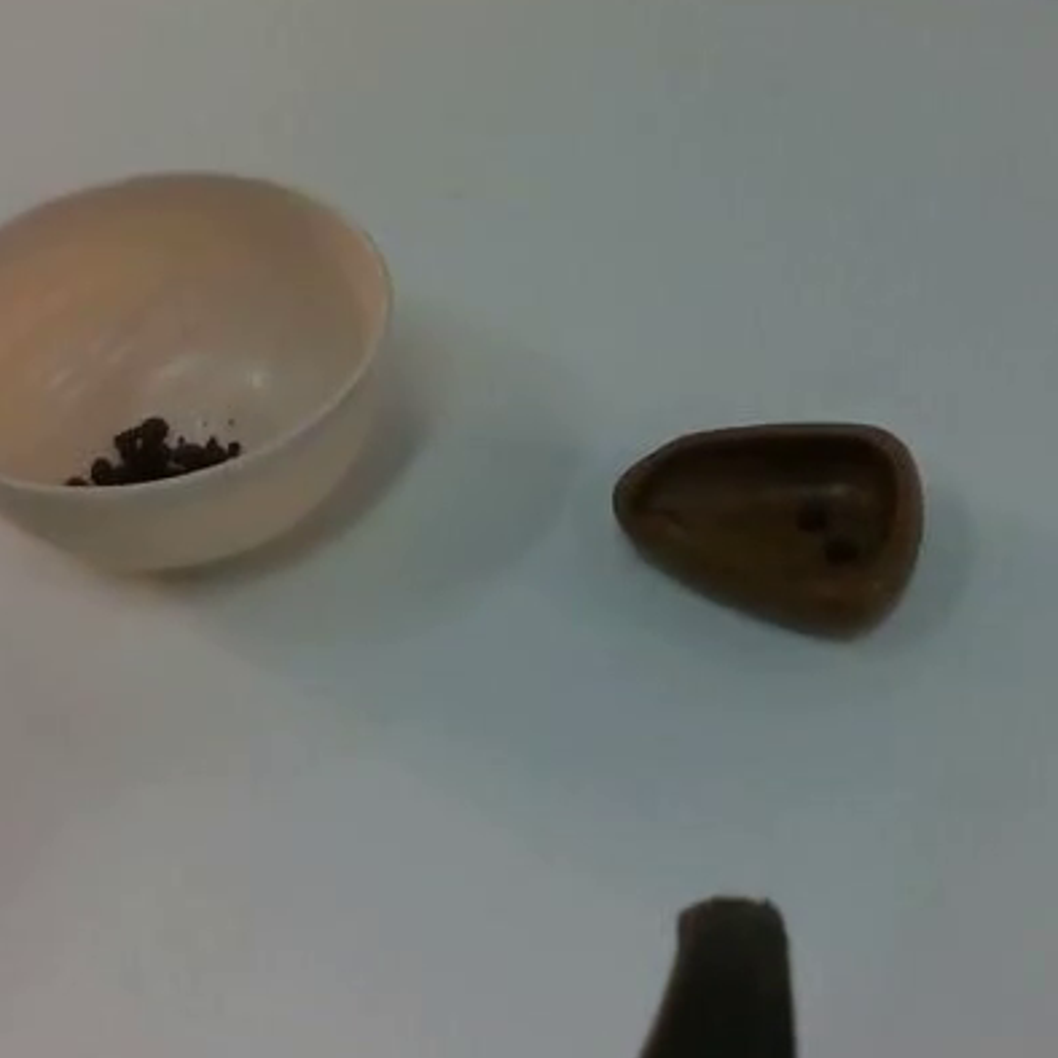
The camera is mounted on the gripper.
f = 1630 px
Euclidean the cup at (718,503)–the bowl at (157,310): 8.0 in
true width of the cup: 3.5 in
